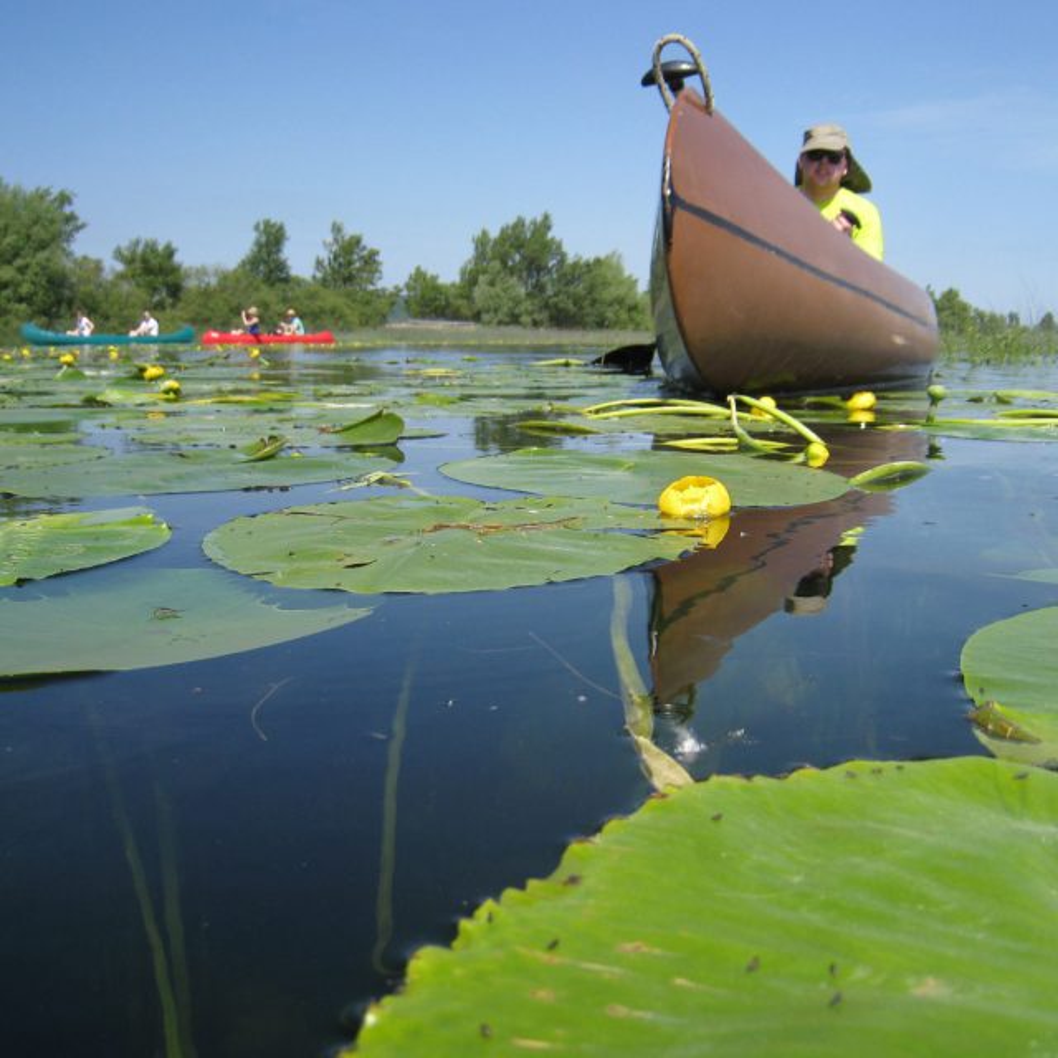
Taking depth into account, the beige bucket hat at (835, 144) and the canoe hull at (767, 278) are 3 feet apart.
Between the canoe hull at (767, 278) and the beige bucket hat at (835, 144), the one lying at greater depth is the beige bucket hat.
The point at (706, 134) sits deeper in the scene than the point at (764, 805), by 6 feet.
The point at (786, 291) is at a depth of 11 feet.
